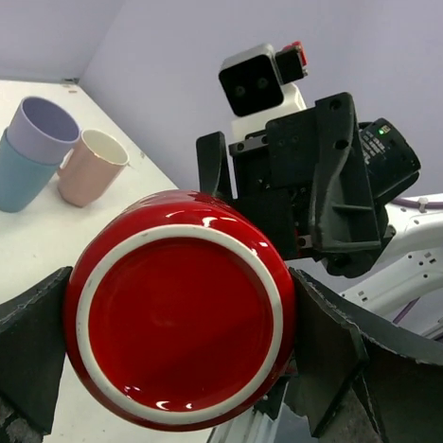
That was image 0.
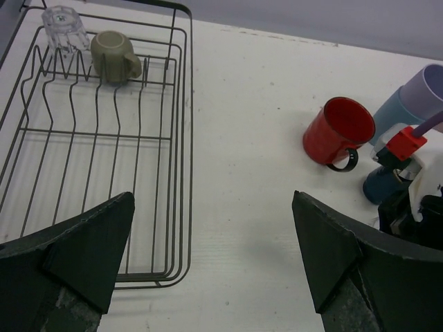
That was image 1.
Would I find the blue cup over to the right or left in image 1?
right
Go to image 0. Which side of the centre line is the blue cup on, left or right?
left
